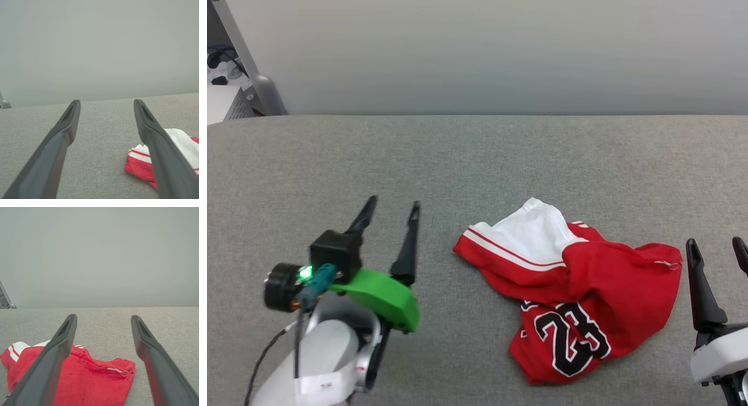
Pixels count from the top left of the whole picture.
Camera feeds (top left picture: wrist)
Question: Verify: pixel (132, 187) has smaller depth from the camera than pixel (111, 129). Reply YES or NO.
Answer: YES

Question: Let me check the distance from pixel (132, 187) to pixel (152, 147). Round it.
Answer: 19 cm

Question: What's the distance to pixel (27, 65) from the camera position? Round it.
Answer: 58 cm

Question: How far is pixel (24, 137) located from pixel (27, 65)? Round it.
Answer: 38 cm

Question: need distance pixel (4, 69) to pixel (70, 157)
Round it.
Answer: 54 cm

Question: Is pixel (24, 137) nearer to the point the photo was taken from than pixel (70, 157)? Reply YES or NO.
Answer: NO

